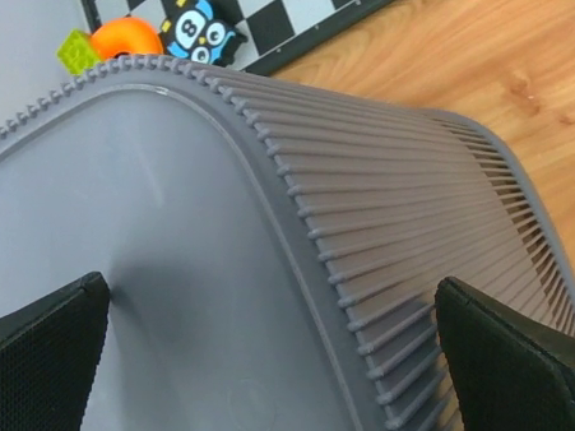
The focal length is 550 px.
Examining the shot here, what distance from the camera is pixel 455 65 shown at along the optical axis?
390 millimetres

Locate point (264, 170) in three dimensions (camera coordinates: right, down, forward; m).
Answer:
(-0.006, -0.011, 0.133)

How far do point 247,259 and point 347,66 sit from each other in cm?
32.8

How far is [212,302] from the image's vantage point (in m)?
0.14

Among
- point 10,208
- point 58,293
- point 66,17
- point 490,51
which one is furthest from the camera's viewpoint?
point 66,17

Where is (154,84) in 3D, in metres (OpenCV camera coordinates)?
(-0.035, -0.034, 0.144)

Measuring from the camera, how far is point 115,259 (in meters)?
0.15

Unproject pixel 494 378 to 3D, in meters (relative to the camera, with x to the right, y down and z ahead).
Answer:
(0.040, 0.032, 0.109)

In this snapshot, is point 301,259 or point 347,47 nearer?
point 301,259

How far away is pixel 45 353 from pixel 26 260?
0.07m

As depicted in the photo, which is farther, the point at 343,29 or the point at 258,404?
the point at 343,29

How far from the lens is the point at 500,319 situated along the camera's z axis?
10.9cm

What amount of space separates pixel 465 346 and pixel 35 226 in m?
0.13

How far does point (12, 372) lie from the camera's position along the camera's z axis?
0.09 m

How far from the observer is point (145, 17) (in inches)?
19.49

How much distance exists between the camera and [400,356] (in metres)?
0.13

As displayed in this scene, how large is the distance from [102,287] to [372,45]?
33.5 cm

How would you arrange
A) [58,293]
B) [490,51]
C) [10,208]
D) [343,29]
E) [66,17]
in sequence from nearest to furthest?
[58,293], [10,208], [490,51], [343,29], [66,17]

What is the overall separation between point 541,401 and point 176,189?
9.3 centimetres

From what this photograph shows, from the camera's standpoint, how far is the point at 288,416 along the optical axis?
126 millimetres

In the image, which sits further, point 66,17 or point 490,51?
point 66,17

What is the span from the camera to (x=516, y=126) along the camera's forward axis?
373 mm
